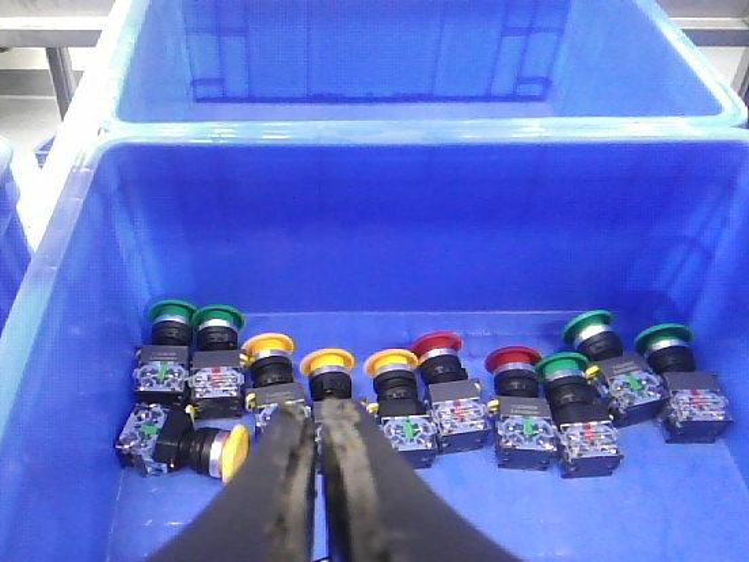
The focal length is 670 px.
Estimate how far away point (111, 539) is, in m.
0.392
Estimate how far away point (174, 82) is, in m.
0.623
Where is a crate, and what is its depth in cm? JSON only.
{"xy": [521, 64], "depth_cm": 68.0}
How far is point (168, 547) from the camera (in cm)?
7.1
